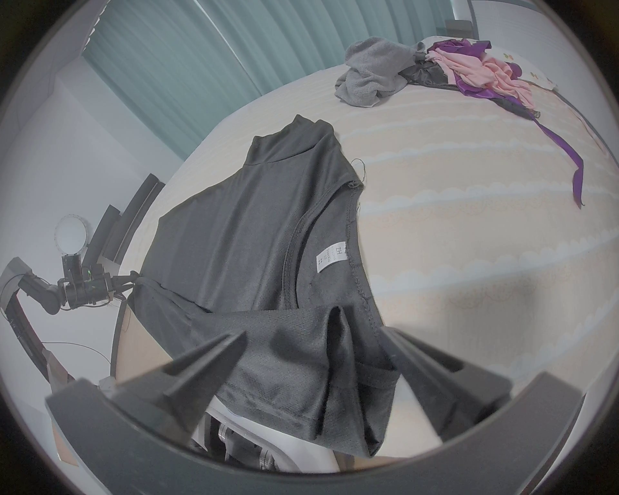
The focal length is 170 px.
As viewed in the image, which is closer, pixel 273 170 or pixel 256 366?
pixel 256 366

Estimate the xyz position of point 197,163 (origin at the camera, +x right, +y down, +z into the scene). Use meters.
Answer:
(-0.474, -0.353, 0.580)

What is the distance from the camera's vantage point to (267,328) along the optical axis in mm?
123

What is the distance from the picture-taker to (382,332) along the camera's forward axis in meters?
0.092

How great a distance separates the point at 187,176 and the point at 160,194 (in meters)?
0.422

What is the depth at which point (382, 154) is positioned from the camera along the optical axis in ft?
0.599

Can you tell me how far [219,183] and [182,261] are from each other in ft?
0.583

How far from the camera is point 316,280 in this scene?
14.2 centimetres

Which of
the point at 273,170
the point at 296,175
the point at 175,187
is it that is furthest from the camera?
the point at 175,187

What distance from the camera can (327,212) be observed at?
0.171 m

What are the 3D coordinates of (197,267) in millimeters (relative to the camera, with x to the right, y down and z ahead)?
(-170, 32, 225)

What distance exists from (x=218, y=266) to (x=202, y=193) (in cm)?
24.5

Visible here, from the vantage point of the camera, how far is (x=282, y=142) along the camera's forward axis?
0.952ft

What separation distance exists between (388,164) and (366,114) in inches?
6.24

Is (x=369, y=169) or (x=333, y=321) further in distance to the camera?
(x=369, y=169)

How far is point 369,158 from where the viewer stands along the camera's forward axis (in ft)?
0.618

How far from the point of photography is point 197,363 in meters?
0.057

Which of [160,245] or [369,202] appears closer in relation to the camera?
[369,202]

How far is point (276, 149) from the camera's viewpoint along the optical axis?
28.5 cm

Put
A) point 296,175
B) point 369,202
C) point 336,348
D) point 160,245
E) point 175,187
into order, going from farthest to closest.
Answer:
point 175,187 → point 160,245 → point 296,175 → point 369,202 → point 336,348

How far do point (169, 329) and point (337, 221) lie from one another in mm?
285

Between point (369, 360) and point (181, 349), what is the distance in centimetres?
23.4

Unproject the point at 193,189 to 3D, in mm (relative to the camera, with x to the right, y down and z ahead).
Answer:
(-343, -170, 419)
